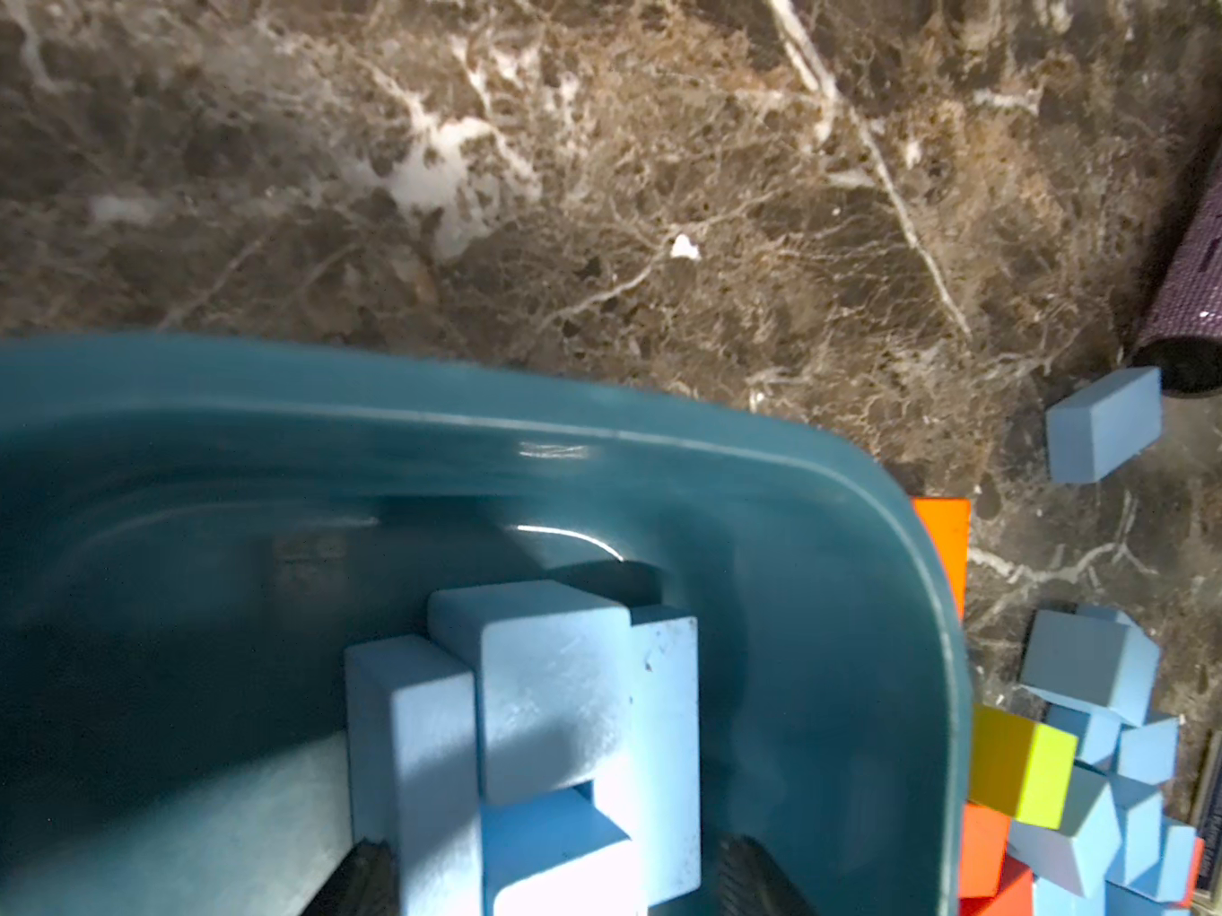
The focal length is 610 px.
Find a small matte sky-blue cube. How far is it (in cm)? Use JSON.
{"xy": [1091, 663], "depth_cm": 22.6}
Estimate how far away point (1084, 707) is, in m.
0.232
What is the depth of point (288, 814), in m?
0.113
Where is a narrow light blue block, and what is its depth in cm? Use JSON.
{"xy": [1103, 423], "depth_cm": 23.1}
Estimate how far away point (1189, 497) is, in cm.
31.3
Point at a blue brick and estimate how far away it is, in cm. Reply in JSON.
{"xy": [564, 899], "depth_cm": 10.8}
